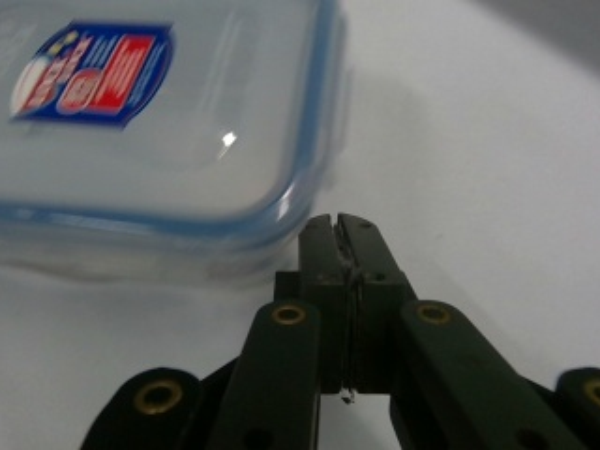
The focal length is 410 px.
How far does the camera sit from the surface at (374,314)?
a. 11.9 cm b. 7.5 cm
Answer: b
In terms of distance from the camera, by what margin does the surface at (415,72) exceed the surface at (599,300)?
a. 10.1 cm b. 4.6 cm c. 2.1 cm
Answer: b
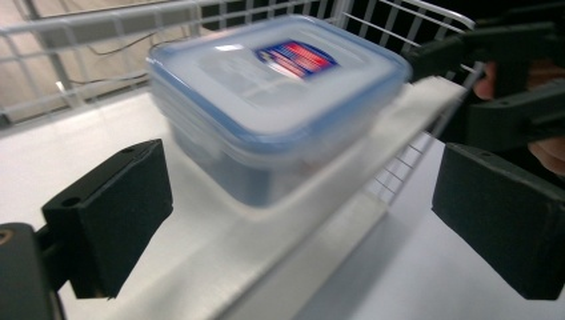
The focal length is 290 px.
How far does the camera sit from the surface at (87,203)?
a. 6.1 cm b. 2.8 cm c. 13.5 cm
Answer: a
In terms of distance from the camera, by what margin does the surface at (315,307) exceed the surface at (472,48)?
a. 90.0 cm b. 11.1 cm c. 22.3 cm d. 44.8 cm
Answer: b
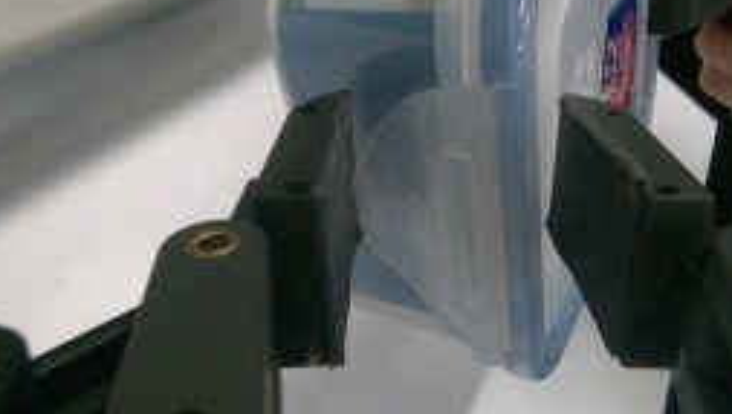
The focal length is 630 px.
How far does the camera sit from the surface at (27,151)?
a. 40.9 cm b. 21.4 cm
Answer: b
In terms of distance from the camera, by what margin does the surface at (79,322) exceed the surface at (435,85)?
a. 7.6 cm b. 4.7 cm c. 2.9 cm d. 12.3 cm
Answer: a
